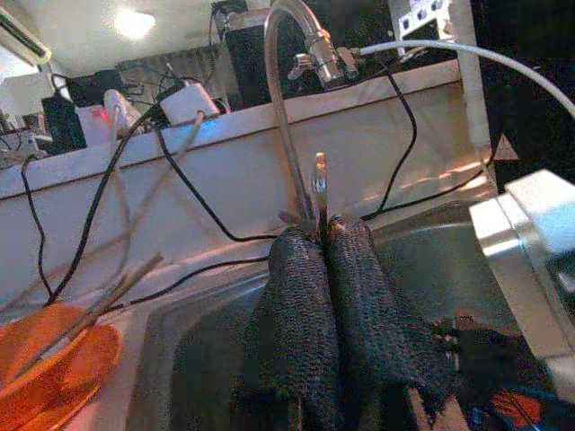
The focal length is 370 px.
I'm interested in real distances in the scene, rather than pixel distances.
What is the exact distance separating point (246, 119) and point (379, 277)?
49.4 cm

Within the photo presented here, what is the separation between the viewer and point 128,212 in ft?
1.632

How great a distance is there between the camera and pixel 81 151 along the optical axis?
46.4 cm

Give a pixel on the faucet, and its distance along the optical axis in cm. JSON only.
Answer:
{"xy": [325, 61], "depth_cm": 34.5}

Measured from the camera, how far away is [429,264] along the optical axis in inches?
21.34

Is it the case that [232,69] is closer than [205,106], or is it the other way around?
[205,106]

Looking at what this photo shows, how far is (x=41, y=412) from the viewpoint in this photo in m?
0.317

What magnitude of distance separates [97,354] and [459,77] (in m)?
0.681

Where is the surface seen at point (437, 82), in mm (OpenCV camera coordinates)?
(252, -234, 618)

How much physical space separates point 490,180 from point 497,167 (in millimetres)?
32

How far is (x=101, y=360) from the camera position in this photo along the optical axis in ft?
1.204

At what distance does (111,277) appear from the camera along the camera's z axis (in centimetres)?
50.8

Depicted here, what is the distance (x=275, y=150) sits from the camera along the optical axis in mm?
561

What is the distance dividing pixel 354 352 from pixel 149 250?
0.509 m

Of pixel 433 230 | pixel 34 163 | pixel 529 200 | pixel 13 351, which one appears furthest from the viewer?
pixel 433 230

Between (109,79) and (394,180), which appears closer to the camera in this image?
(109,79)

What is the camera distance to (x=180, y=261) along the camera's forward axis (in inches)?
21.27

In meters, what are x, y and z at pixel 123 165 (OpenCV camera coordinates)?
(-0.229, -0.071, 0.485)
